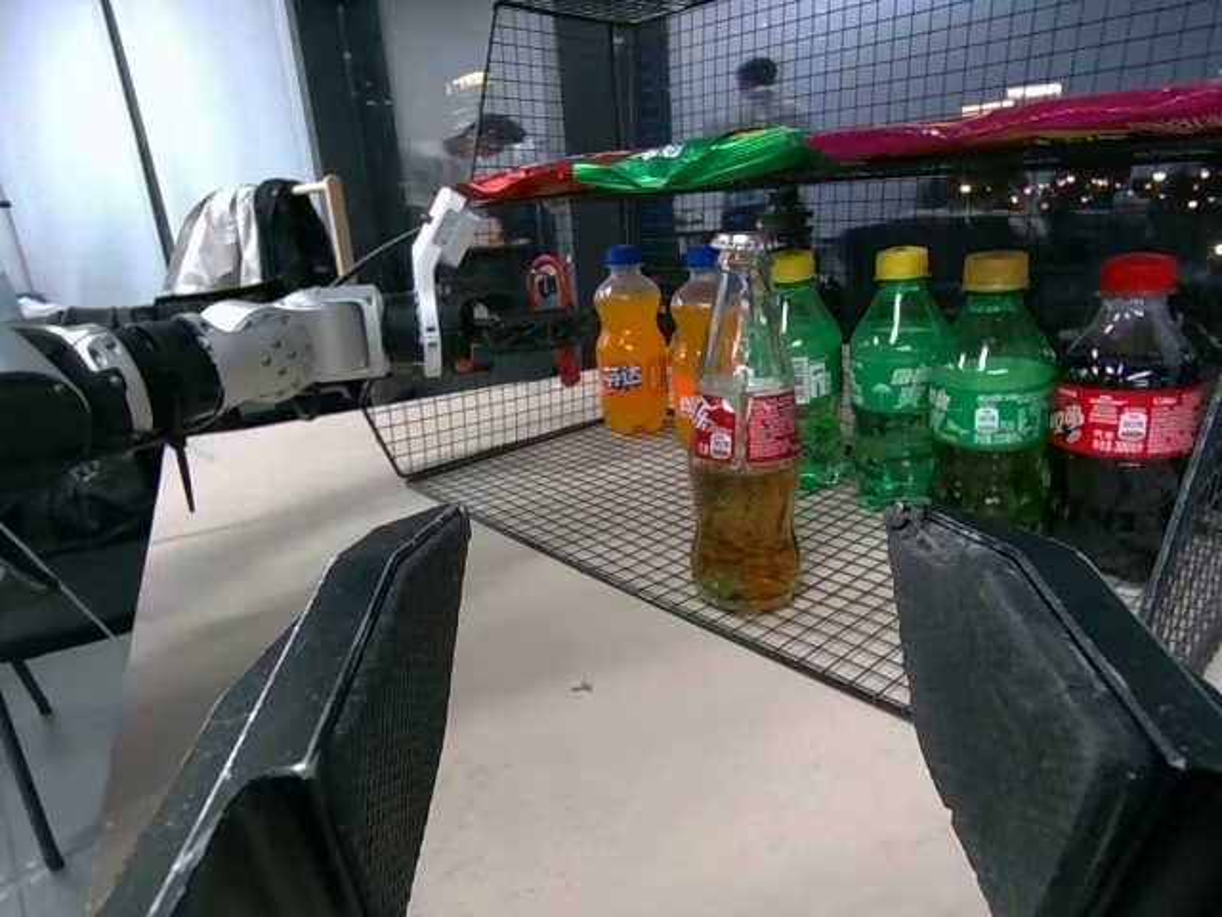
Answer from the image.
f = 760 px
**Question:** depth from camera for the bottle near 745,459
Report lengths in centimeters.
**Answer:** 34.9 centimeters, roughly.

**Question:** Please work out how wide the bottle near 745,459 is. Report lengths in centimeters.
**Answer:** Best guess: 4.8 centimeters.

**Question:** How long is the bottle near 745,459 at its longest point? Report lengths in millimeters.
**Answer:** It comes to about 181 millimeters.

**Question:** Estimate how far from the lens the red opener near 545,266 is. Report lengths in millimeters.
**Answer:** Somewhere near 600 millimeters.

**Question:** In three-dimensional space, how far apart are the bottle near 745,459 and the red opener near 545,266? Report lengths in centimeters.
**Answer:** Around 31.5 centimeters, point to point.

